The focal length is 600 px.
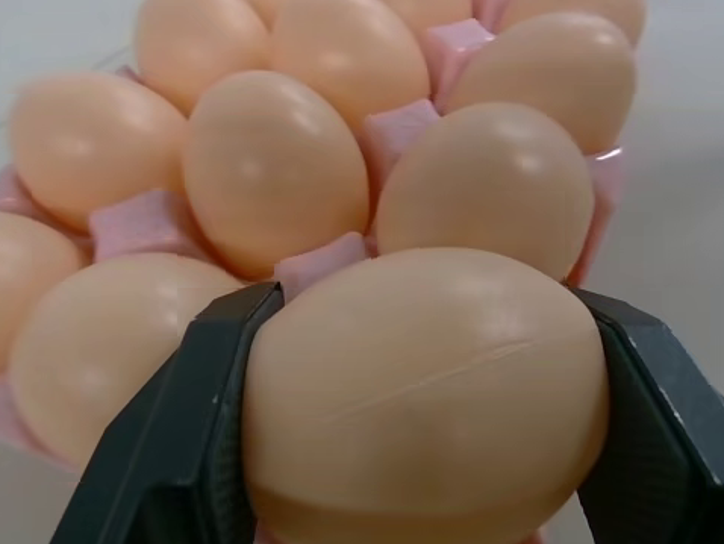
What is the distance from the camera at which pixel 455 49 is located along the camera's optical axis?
5.39 inches

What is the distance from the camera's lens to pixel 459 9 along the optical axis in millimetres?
150

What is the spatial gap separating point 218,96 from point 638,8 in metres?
0.099

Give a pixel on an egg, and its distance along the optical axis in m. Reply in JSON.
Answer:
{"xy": [427, 408], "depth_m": 0.064}

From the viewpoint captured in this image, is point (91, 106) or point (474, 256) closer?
point (474, 256)

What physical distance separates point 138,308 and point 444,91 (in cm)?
8.7

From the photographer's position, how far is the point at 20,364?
93mm

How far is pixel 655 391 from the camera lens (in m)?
0.064

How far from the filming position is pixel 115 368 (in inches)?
3.39

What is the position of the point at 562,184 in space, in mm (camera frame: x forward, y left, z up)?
(95, -32, 14)

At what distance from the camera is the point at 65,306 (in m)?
0.093

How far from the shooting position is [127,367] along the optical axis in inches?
3.39

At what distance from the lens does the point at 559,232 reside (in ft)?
0.312

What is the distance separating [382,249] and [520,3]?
0.284 ft

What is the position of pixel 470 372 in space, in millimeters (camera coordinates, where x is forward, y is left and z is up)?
(65, -12, -11)

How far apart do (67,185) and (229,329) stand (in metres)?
0.072

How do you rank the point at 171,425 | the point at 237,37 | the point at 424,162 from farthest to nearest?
the point at 237,37, the point at 424,162, the point at 171,425

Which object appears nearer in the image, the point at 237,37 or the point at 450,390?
the point at 450,390
